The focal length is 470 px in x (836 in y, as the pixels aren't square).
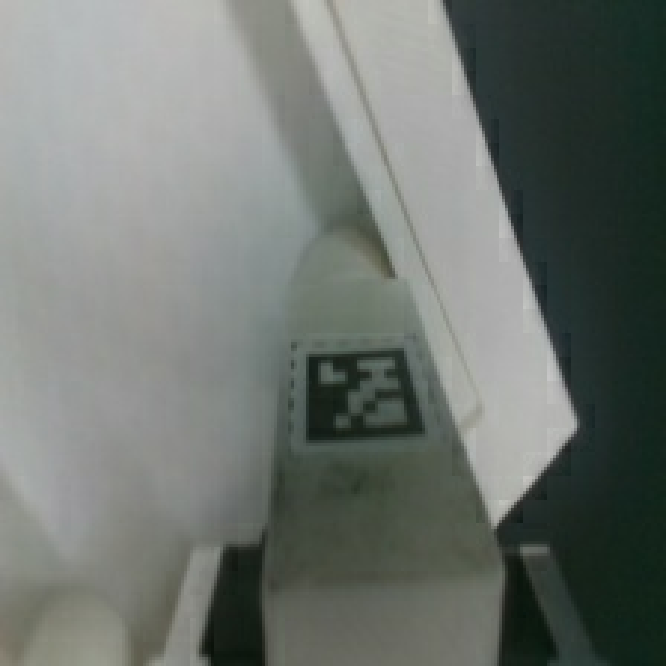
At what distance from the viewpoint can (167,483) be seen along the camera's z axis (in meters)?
0.15

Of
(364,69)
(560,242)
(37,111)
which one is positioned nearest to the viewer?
(364,69)

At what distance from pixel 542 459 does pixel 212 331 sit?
0.10 meters

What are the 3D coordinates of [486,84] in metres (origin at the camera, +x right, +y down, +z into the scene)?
(0.043, -0.040, 0.137)

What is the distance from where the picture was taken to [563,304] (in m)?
0.15

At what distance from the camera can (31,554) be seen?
0.15 meters

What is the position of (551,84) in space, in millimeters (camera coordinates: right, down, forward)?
(63, -40, 138)

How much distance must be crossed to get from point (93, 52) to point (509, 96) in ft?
0.38

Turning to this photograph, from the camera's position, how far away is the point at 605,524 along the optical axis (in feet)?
0.56

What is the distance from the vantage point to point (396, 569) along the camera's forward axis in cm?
6.1

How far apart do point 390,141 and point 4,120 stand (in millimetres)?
105

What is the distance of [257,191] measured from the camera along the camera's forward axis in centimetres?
13.6

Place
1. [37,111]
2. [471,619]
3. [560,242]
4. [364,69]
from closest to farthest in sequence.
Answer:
[471,619] < [364,69] < [37,111] < [560,242]

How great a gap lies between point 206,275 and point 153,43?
38mm

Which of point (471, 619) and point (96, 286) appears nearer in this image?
point (471, 619)

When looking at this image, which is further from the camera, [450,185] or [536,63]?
[536,63]

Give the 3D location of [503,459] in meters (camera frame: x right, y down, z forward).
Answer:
(0.046, 0.020, 0.129)

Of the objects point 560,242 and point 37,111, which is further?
point 560,242

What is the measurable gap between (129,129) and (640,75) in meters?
0.15

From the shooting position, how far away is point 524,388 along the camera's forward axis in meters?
0.13

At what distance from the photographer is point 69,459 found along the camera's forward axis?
0.485ft

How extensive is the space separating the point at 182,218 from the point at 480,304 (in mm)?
84

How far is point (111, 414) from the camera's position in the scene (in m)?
0.15
